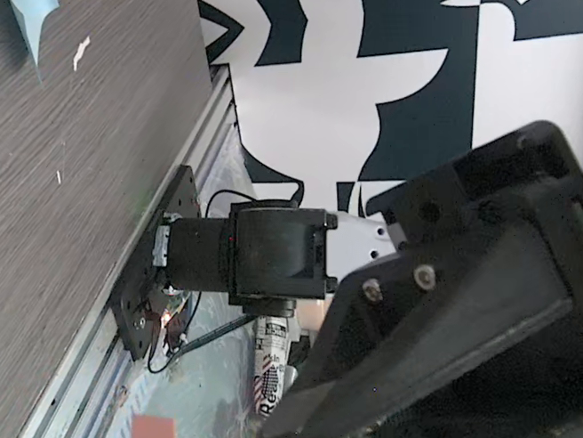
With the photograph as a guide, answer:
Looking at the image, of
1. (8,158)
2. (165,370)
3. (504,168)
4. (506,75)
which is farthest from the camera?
(506,75)

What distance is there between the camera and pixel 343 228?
50.0cm

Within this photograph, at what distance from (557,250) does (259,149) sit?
0.698 metres

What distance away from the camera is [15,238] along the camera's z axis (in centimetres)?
32.5

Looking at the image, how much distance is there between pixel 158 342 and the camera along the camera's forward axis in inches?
20.42

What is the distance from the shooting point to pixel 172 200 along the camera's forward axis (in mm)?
562

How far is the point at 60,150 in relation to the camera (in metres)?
0.376

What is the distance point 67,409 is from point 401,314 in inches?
11.10

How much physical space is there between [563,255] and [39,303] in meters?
0.291

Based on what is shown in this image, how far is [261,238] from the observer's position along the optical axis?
0.490m

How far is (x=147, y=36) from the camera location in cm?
52.1

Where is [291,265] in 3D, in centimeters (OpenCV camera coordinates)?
(-0.6, 3.4, 48.9)

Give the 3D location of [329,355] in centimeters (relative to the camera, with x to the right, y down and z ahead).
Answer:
(0.8, 3.4, 17.0)

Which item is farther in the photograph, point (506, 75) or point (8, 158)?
point (506, 75)

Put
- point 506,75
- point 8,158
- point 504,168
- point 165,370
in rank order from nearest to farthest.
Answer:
1. point 504,168
2. point 8,158
3. point 165,370
4. point 506,75

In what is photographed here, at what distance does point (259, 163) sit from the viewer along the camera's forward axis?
33.73 inches

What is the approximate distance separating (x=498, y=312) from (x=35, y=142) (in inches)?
11.22

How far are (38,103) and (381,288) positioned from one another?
0.258 m

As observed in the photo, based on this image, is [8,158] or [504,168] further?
[8,158]

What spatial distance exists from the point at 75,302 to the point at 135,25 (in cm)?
23.6

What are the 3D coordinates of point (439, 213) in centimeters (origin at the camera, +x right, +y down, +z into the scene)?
(4.0, -0.2, 19.3)

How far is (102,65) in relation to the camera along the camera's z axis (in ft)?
1.432
